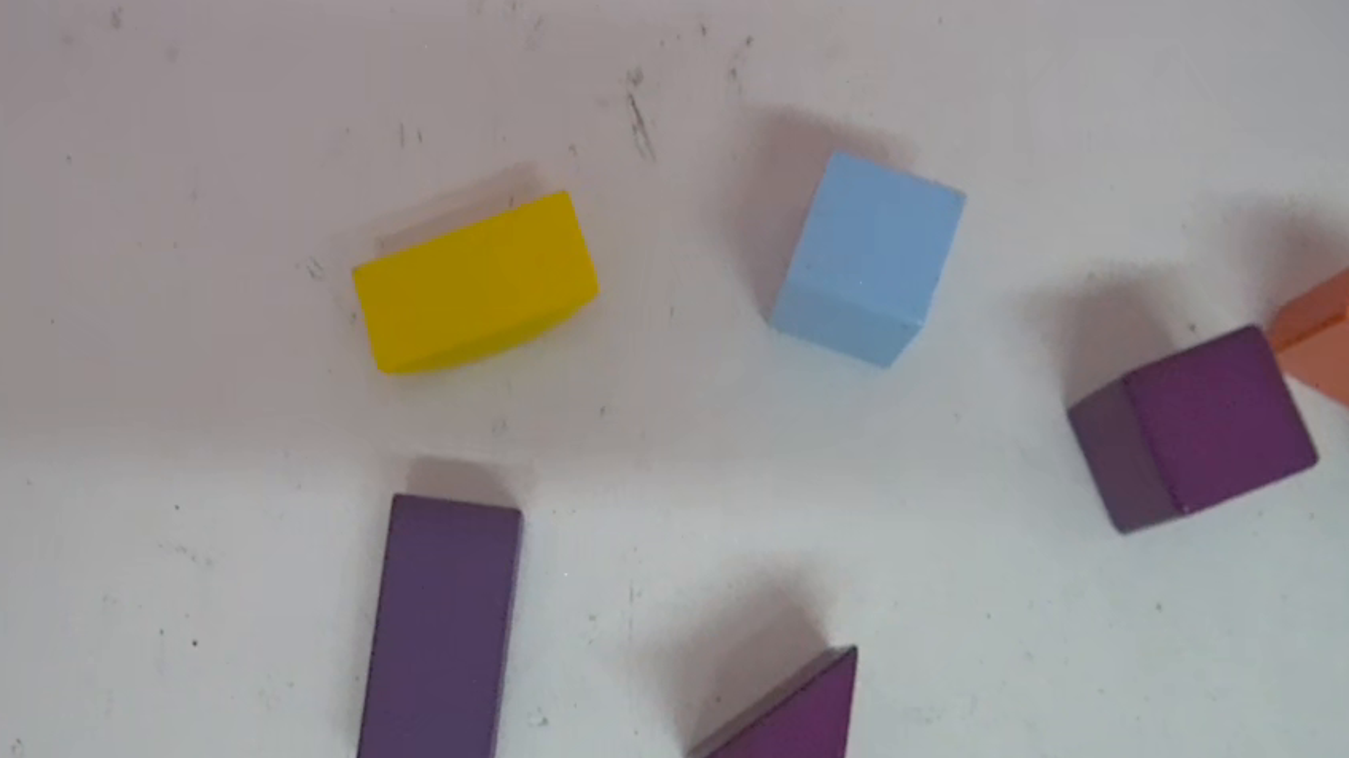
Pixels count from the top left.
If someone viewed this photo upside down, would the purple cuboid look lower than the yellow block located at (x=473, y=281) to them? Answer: No
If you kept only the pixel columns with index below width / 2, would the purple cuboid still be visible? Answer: Yes
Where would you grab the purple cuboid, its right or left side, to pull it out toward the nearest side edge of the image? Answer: Left
